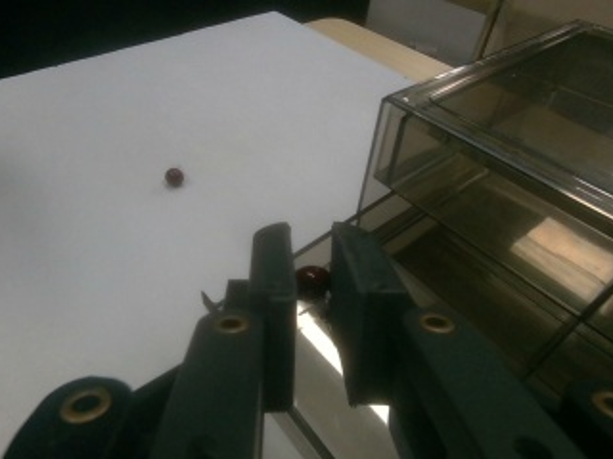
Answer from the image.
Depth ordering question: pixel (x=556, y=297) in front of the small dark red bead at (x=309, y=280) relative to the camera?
No.
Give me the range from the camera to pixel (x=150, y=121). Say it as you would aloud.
Three hundred nine millimetres.
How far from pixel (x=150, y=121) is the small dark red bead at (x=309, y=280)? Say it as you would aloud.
Two hundred sixty-three millimetres.
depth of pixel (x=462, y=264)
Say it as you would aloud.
Two hundred twenty-six millimetres.
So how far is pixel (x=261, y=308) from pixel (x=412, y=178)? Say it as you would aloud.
Ninety-three millimetres.
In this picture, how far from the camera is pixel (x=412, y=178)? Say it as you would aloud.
One hundred forty-seven millimetres.
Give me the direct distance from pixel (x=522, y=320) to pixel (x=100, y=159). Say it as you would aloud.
Two hundred sixty-seven millimetres.
